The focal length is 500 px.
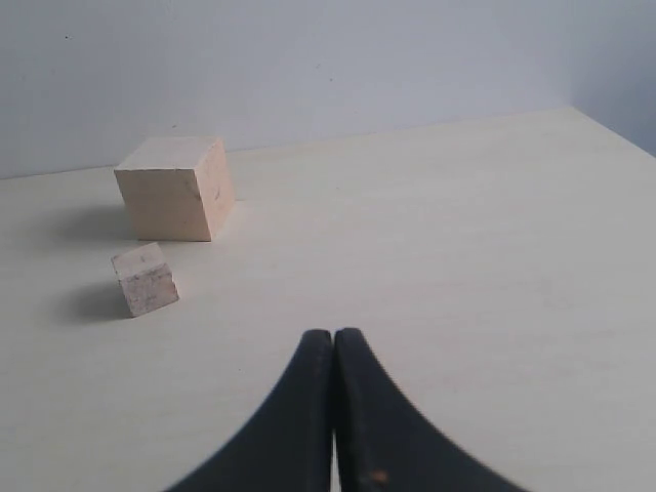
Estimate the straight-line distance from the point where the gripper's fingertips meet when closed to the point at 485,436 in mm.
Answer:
216

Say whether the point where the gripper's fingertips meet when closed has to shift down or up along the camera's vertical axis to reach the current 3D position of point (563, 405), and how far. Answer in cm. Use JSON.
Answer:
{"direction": "down", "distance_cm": 7.5}

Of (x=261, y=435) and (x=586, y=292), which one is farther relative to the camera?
(x=586, y=292)

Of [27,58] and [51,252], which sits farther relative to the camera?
[27,58]

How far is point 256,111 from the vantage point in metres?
0.649

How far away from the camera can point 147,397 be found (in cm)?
33.9

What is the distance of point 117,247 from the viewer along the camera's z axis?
1.626ft

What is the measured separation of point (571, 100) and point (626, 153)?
15.0 cm

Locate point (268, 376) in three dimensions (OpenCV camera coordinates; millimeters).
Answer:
(-40, 103, 345)

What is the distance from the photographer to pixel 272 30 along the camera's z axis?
597 millimetres

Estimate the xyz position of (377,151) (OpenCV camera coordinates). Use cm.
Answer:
(6.4, -9.4, 63.6)

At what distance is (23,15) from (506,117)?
0.599m

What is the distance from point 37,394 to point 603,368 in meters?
0.377

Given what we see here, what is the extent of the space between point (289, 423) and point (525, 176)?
0.528 m

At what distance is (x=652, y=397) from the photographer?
309 mm

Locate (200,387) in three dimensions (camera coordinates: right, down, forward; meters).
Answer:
(-0.085, 0.109, 0.342)

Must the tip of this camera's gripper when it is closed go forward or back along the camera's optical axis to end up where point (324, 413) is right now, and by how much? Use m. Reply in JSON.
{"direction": "back", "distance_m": 0.036}

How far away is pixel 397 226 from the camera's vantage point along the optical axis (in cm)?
48.9

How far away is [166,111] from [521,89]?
46.3cm

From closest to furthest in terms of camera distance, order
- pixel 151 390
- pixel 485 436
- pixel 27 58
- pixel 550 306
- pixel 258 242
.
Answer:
pixel 485 436 < pixel 151 390 < pixel 550 306 < pixel 258 242 < pixel 27 58

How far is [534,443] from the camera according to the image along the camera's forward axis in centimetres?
29.0

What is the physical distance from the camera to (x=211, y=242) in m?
0.490

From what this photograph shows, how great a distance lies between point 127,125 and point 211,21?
170 millimetres

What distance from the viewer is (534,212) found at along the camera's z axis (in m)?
0.489

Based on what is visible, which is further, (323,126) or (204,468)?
(323,126)

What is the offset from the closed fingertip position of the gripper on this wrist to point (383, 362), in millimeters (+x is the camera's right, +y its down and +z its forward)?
(38, 60, 228)

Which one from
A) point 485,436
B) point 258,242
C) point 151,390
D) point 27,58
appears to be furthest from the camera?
point 27,58
